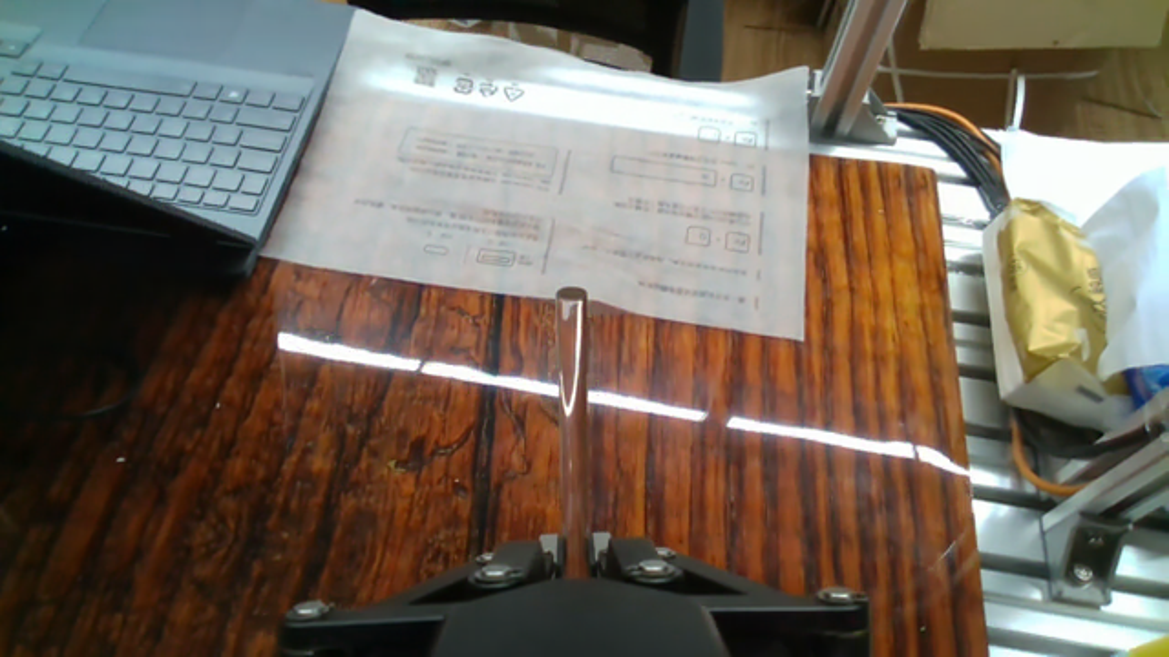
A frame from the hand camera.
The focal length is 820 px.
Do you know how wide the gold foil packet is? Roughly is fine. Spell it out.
six centimetres
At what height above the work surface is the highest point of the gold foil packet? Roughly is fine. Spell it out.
six centimetres
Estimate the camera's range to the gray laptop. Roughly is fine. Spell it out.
fifty-five centimetres
